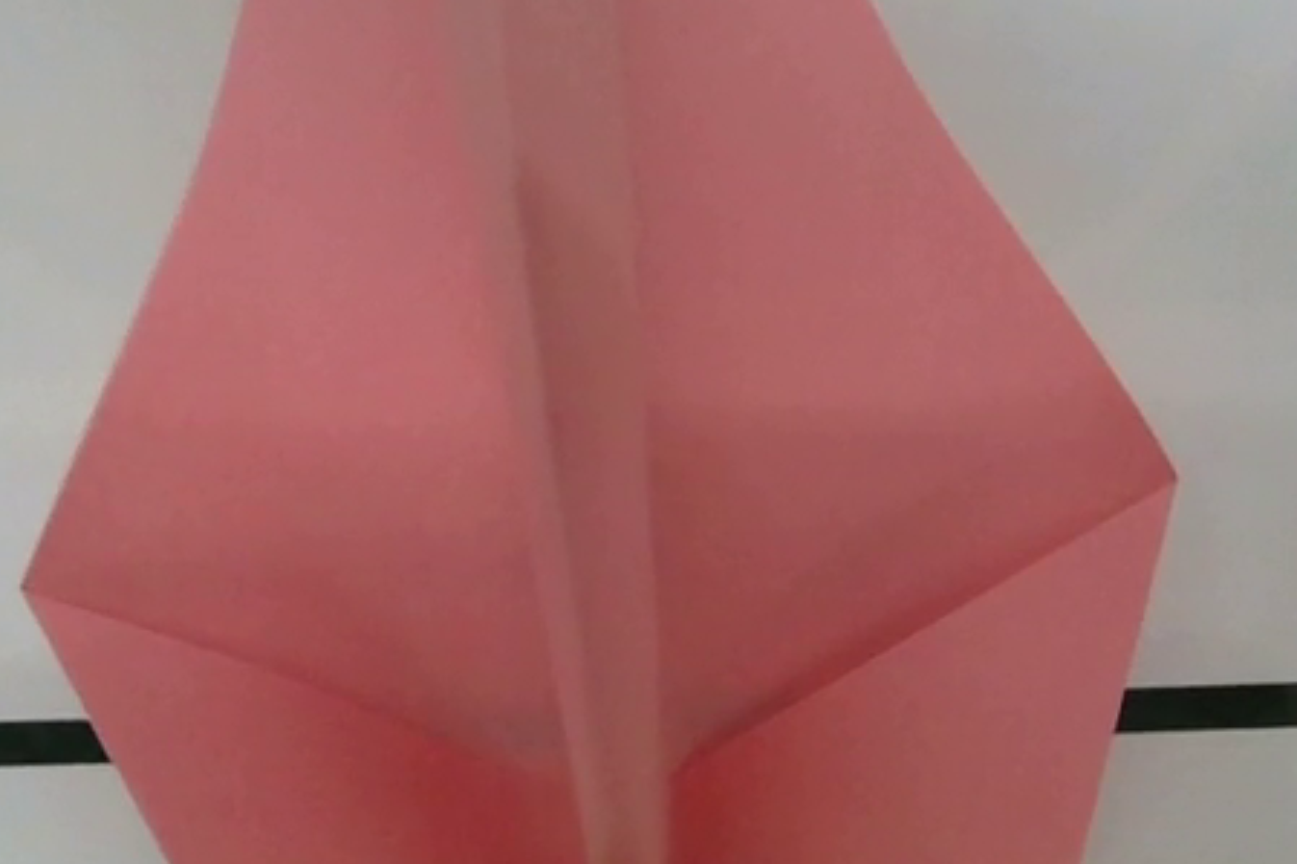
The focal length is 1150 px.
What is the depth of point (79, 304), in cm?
10.9
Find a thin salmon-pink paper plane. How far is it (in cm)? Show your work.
Position in the image: (613, 510)
Endpoints: (118, 364), (1136, 627)
Apparent size = √((1136 − 118)² + (627 − 364)²) = 1051 px
Real size ≈ 9.6 cm
Depth = focal length × real size / apparent size = 1150 × 9.6 / 1051 = 10.5 cm
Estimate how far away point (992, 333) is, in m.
0.102
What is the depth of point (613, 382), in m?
0.102
